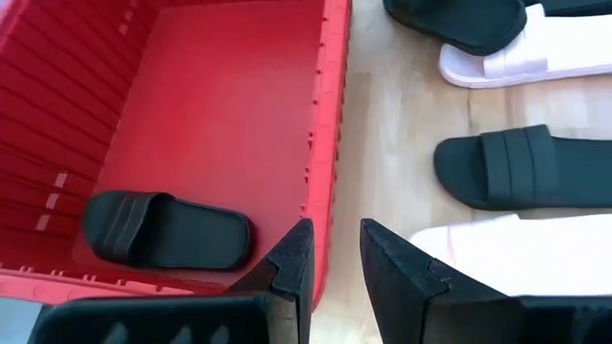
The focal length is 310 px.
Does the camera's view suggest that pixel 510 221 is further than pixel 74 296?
Yes

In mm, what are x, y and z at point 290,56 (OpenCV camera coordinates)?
(-32, -205, 535)

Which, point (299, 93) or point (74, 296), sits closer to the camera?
point (74, 296)

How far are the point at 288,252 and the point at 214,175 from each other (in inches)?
16.73

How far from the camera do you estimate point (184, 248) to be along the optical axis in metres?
0.413

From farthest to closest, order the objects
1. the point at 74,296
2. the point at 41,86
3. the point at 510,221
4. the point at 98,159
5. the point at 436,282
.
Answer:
the point at 98,159, the point at 41,86, the point at 510,221, the point at 74,296, the point at 436,282

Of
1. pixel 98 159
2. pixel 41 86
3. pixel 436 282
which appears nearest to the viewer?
pixel 436 282

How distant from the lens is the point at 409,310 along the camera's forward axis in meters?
0.066

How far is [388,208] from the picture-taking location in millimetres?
414

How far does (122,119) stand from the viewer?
0.549 meters

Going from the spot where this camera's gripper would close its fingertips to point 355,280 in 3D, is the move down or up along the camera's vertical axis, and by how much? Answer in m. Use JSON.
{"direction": "down", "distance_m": 0.114}

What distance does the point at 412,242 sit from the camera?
15.28 inches

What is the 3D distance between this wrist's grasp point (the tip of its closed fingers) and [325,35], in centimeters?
23.5

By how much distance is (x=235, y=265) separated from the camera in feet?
1.293

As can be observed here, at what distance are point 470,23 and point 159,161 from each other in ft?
1.671

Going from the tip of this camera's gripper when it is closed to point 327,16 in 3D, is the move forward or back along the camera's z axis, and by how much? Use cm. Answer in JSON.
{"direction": "forward", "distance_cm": 18.8}

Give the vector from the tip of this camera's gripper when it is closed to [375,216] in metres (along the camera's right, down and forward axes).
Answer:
(0.079, 0.037, 0.305)

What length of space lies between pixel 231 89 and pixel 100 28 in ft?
0.761

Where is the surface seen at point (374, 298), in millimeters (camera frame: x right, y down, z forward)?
(19, 35, 88)

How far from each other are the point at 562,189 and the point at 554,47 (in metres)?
0.200

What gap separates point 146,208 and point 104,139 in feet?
0.671

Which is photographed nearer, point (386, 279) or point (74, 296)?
point (386, 279)

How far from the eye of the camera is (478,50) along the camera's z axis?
1.332 feet

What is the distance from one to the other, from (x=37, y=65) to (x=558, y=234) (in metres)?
0.672

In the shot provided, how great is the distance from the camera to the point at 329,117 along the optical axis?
25.5cm

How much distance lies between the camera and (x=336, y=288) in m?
0.393

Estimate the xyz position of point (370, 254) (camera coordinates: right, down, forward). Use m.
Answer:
(0.019, 0.024, 0.093)
